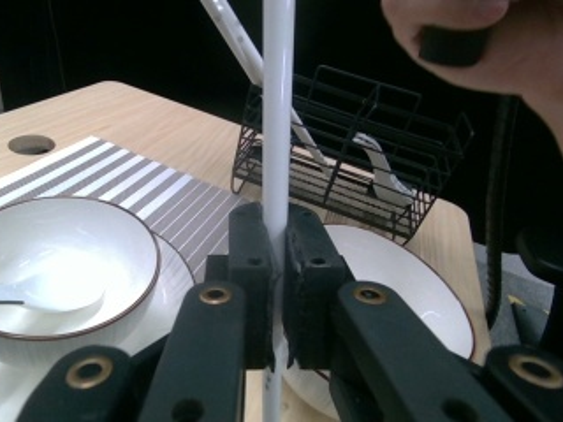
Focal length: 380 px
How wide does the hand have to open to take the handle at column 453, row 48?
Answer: Approx. 1.4 cm
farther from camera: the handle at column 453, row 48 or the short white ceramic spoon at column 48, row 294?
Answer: The short white ceramic spoon
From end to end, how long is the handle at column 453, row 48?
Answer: Approx. 2.5 cm
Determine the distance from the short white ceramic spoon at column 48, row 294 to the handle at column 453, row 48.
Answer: Approx. 25.1 cm
